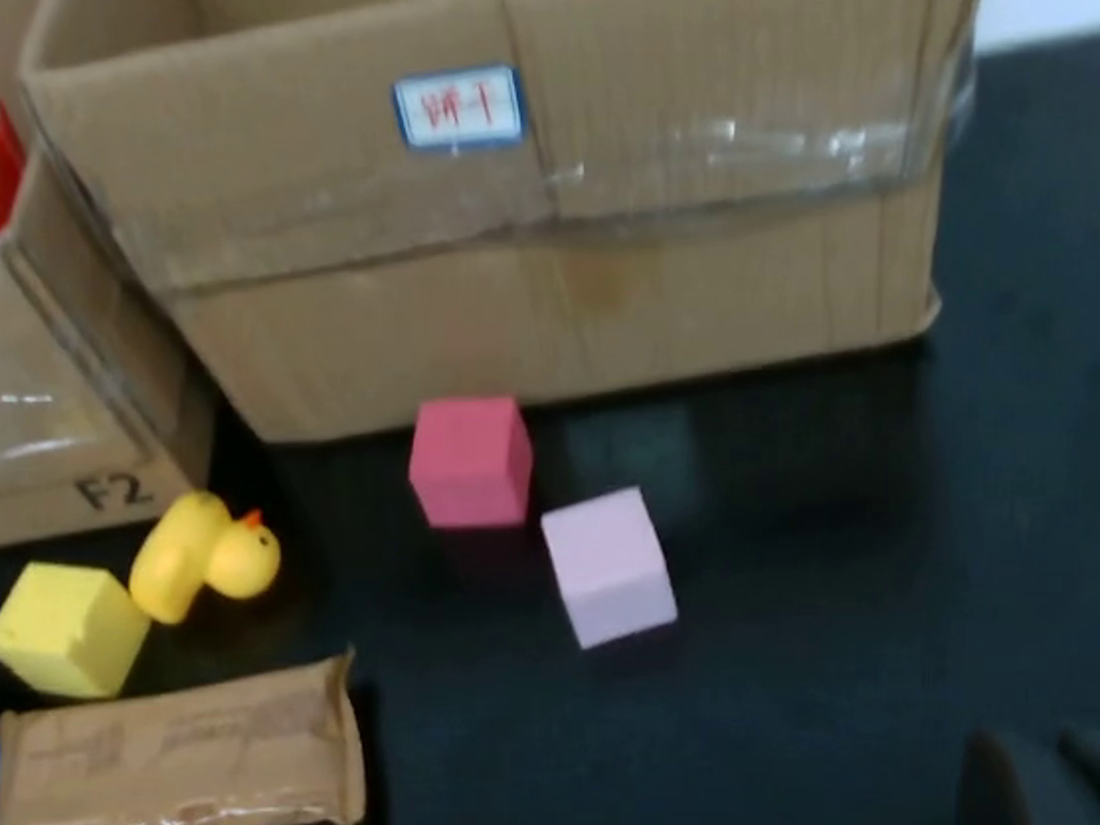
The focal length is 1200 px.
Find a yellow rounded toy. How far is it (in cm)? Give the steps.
Position in the image: (196, 549)
Opposite edges: (131, 577), (267, 528)
Span in the image = √((267 − 131)² + (577 − 528)²) = 145 px
Physical span ≈ 5.2 cm
Depth = focal length × physical span / span in the image = 1200 × 5.2 / 145 = 43.0 cm
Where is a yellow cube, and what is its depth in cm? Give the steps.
Position in the image: (68, 632)
Opposite edges: (9, 599), (133, 661)
Span in the image = √((133 − 9)² + (661 − 599)²) = 139 px
Physical span ≈ 4.9 cm
Depth = focal length × physical span / span in the image = 1200 × 4.9 / 139 = 42.3 cm
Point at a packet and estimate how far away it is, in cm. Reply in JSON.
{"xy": [236, 760], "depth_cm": 40.5}
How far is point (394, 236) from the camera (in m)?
0.42
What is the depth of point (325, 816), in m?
0.39
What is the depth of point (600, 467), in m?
0.48
